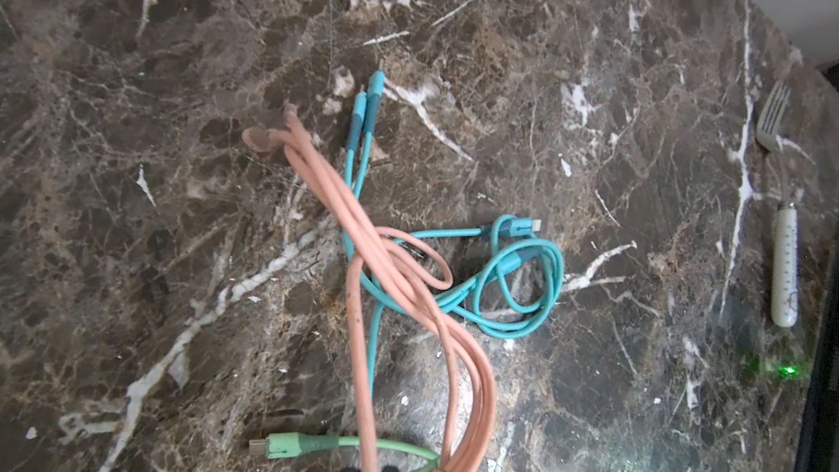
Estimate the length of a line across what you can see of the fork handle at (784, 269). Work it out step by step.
Actual span ≈ 8.8 cm
Edge pixels: (784, 202), (784, 327)
Apparent span = 327 - 202 = 125 px
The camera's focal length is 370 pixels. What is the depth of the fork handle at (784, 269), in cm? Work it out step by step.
Distance from the camera = focal length · actual span / apparent span = 370 · 8.8 / 125 = 26.0 cm
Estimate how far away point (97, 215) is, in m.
0.158
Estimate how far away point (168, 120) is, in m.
0.171
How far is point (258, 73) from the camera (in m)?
0.186
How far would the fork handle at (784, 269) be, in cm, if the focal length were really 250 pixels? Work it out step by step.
Distance from the camera = focal length · actual span / apparent span = 250 · 8.8 / 125 = 17.6 cm
